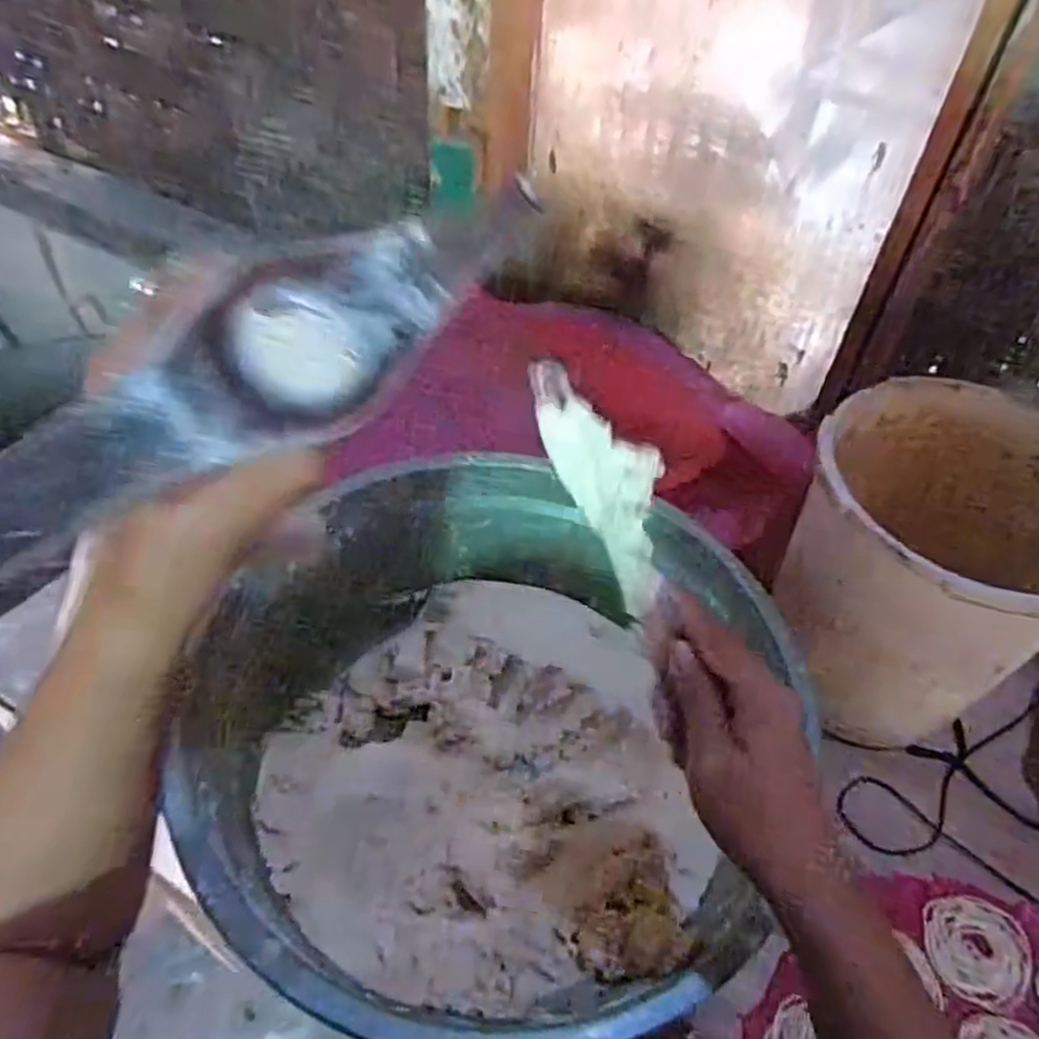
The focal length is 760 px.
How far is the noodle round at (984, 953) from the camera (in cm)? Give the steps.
Opposite edges: (980, 898), (980, 1006)
Actual size ≈ 8.2 cm
Size in pixels = 1006 - 898 = 108 px
Distance from the camera = focal length · actual size / size in pixels = 760 · 8.2 / 108 = 57.7 cm
